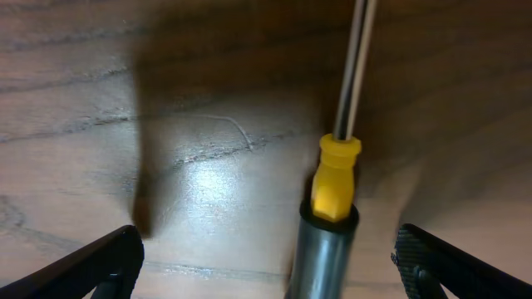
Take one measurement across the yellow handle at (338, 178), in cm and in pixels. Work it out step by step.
Actual size ≈ 1.0 cm
Edges: (315, 175), (353, 181)
Apparent size = √((353 - 315)² + (181 - 175)²) = 38 px
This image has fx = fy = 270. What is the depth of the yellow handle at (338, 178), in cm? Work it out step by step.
Depth = focal length × actual size / apparent size = 270 × 1.0 / 38 = 7.1 cm
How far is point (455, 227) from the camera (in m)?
0.097
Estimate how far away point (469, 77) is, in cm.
7.1
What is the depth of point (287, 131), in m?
0.079
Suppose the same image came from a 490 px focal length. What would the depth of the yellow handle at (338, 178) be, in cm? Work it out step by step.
Depth = focal length × actual size / apparent size = 490 × 1.0 / 38 = 12.9 cm
